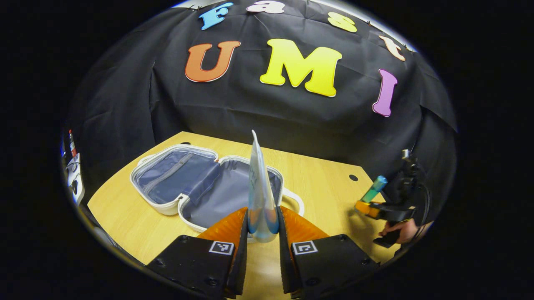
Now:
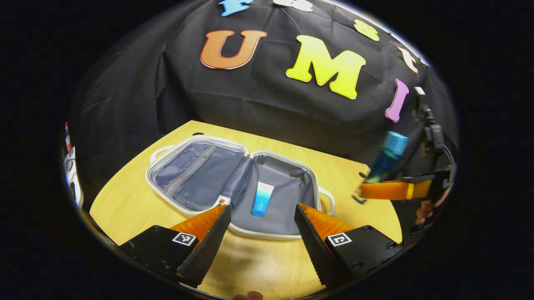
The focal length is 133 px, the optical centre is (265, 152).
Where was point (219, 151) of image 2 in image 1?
[195, 158]
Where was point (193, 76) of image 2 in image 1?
[180, 89]
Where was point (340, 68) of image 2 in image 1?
[314, 67]
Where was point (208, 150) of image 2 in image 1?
[185, 157]
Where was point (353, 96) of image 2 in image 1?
[333, 94]
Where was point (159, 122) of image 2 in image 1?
[155, 134]
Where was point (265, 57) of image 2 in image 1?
[241, 66]
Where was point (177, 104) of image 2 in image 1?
[170, 117]
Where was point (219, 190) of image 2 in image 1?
[183, 189]
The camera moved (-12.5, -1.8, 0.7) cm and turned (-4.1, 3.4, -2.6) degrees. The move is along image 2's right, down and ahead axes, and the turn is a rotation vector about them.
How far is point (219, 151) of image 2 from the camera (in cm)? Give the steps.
Same point in image 1: (195, 158)
Lens distortion: too large to triangulate
Depth ≈ 38.9 cm
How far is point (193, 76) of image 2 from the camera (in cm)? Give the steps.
Same point in image 1: (180, 89)
Lens distortion: too large to triangulate
Depth ≈ 48.4 cm
